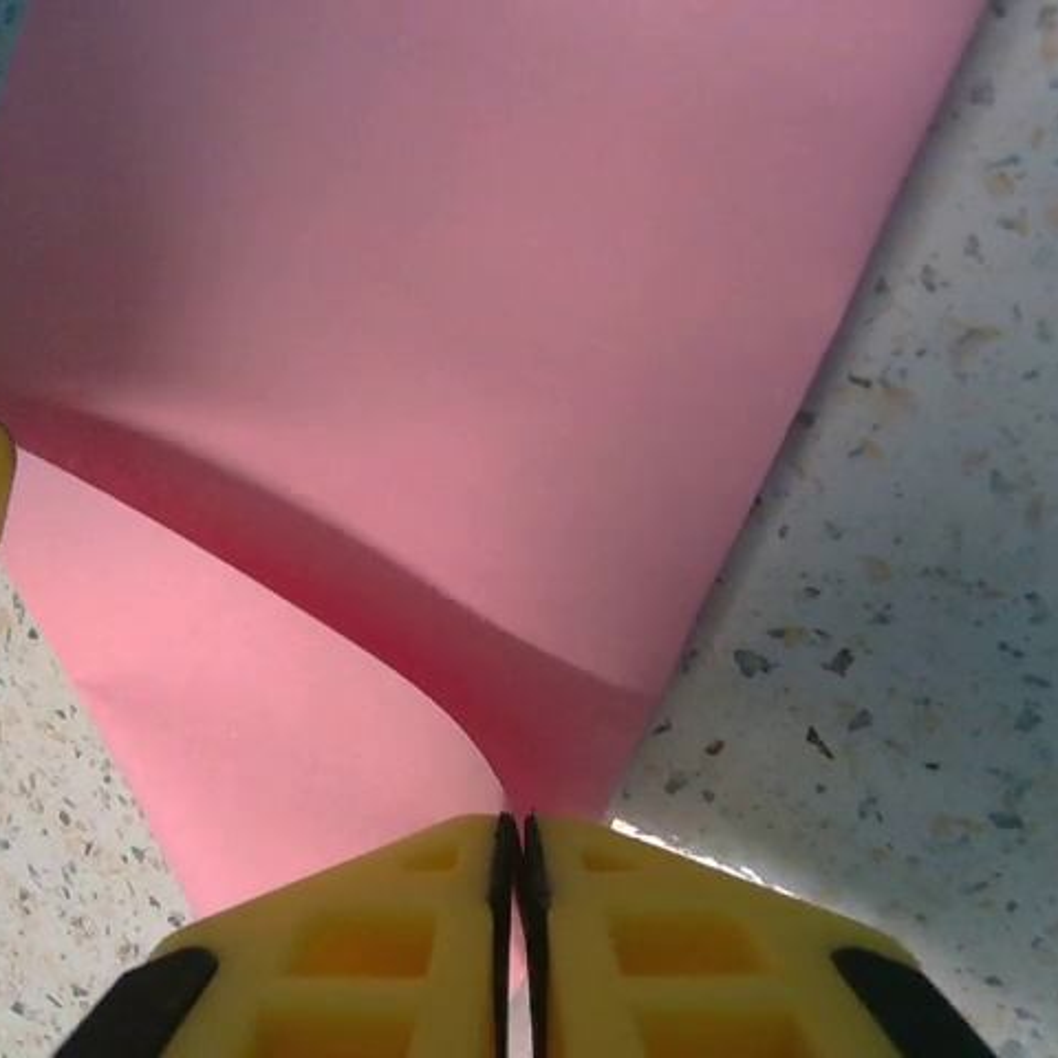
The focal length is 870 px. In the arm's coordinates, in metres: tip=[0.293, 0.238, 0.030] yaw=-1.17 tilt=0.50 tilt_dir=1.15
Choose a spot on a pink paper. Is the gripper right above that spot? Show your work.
Pink paper: pixel (437, 307)
Going straight down, the gripper lands at: (570, 791)
Offset right in the image ≈ -0.015 m
Offset up in the image ≈ 0.062 m
Image right, in the arm's axes = (cos(yaw), sin(yaw)) = (cos(-1.17), sin(-1.17)) = (0.390, -0.921)
Image up, in the arm's axes = (-sin(yaw), cos(yaw)) = (0.921, 0.390)
Move = offset right × image right + offset up × image up = -0.015 × (0.390, -0.921) + 0.062 × (0.921, 0.390) = (0.051, 0.038) m
Target = tip + move = (0.293, 0.238) + (0.051, 0.038) = (0.344, 0.276) m
Distance to move = √(0.051² + 0.038²) = 0.064 m
Lined up (within 0.02 m)? 0.064 ≥ 0.02, so no
